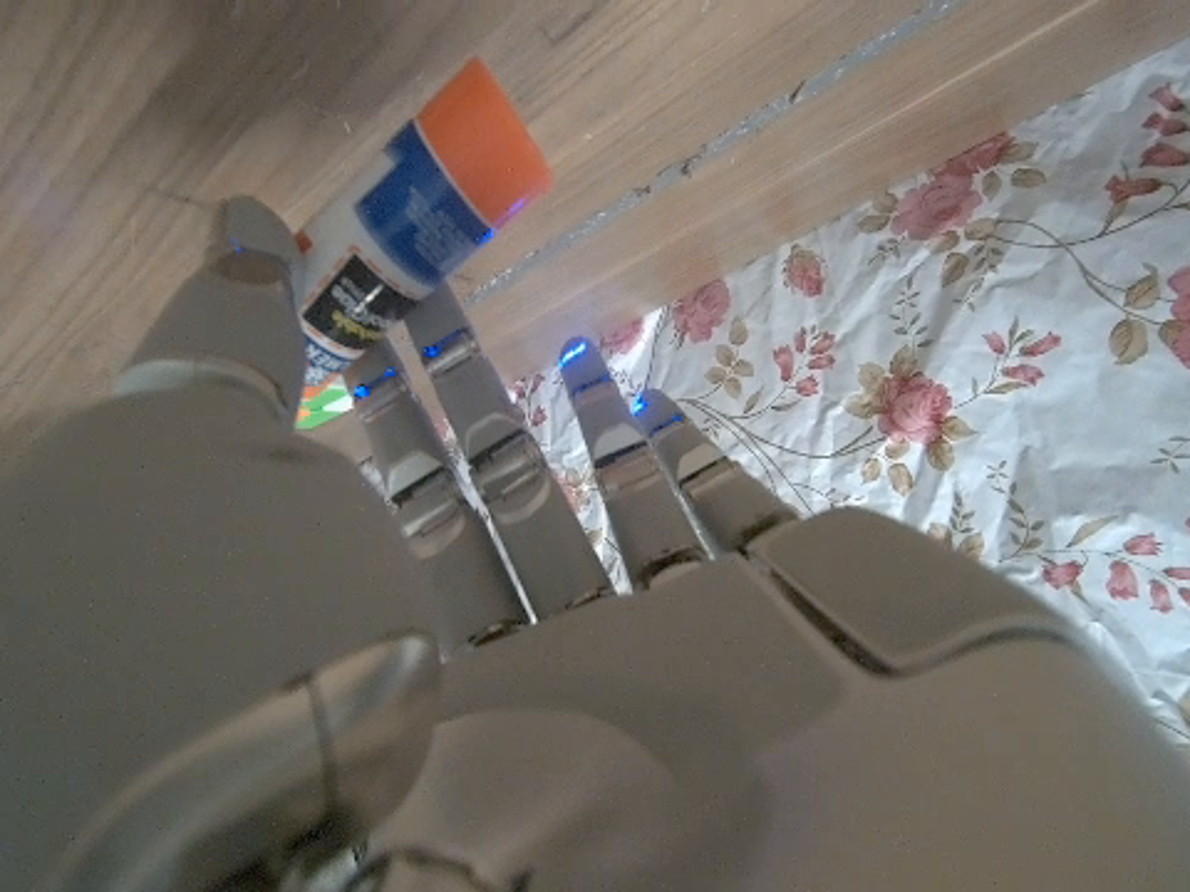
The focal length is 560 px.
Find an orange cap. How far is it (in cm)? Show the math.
Position in the image: (487, 149)
Endpoints: (445, 170), (519, 120)
Size in pixels = sqrt((519 - 445)^2 + (170 - 120)^2) = 89 px
Real size: about 1.7 cm
Distance from the camera = focal length * real size / size in pixels = 560 * 1.7 / 89 = 10.7 cm
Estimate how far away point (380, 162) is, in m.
0.109
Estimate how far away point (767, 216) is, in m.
0.422
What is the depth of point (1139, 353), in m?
0.393
